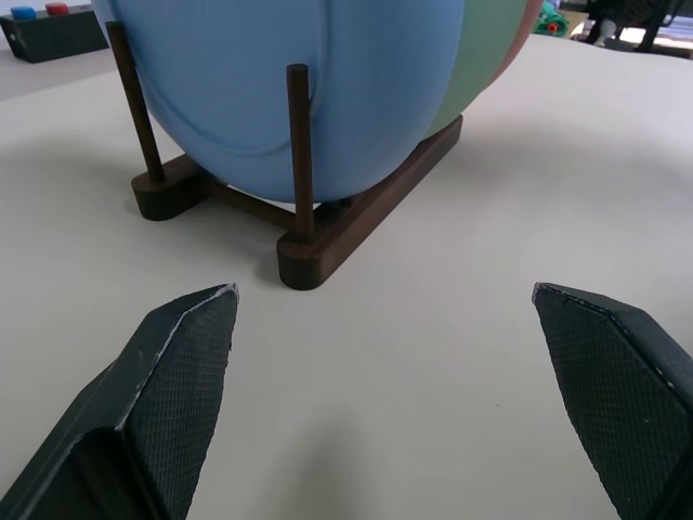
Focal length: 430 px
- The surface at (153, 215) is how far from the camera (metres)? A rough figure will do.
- Maybe 0.25 metres.
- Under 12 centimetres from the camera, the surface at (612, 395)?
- yes
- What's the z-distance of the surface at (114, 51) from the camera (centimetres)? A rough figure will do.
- 20 centimetres, roughly.
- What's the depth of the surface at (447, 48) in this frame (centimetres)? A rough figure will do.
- 15 centimetres from the camera.
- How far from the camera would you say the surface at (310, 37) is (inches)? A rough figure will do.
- The camera is 6 inches from the surface at (310, 37).
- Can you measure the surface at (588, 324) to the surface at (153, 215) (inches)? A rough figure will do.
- approx 9 inches
